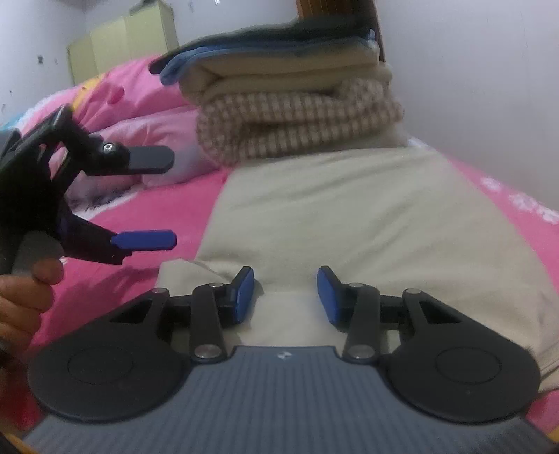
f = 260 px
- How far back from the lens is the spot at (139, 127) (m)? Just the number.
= 0.424
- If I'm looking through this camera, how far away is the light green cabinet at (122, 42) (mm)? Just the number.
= 1604
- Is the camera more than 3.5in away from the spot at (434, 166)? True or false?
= true
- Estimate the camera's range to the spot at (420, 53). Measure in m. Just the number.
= 1.083
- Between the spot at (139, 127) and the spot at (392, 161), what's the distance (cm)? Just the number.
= 44.0
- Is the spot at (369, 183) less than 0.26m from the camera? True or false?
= true
